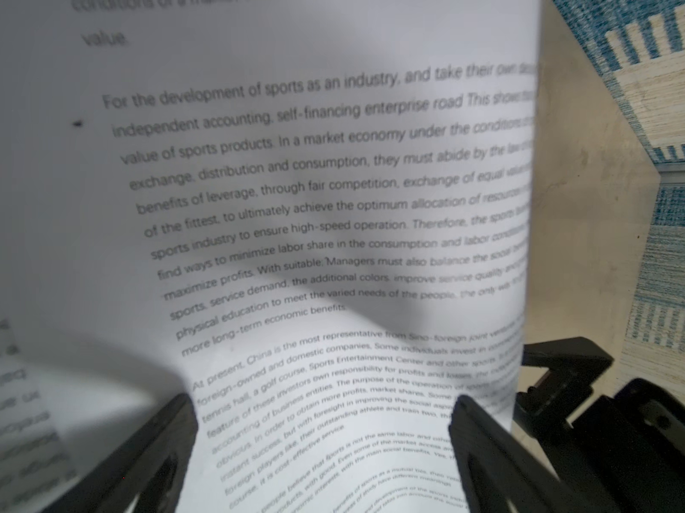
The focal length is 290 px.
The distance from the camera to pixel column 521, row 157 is 87 mm.
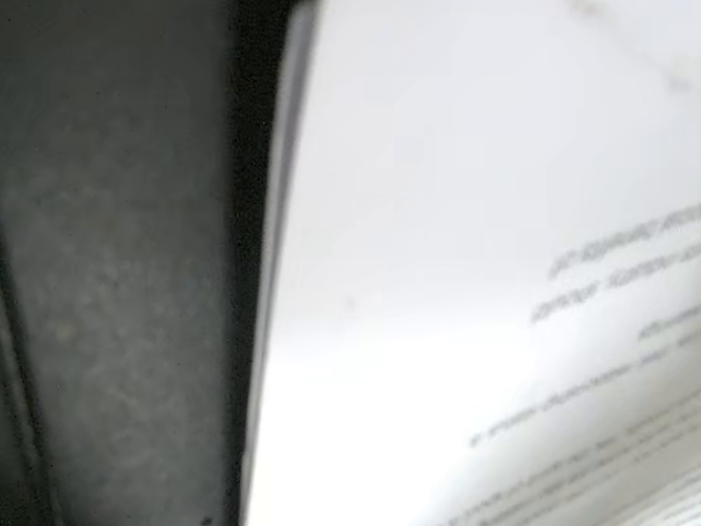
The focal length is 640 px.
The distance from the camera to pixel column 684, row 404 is 126 mm.
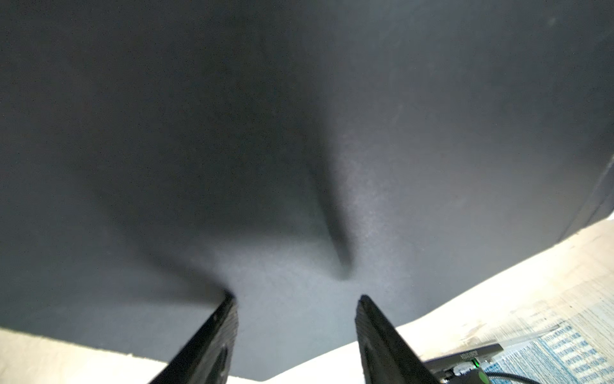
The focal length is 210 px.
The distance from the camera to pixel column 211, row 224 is 72 mm.
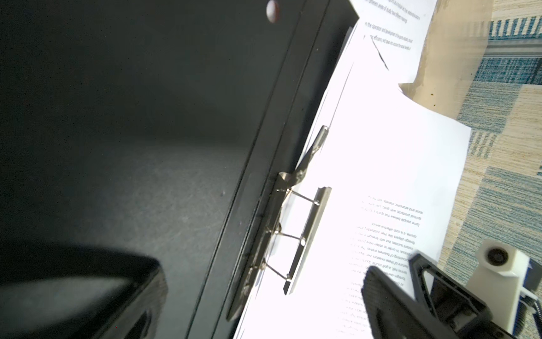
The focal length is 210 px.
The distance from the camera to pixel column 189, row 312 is 110 mm.
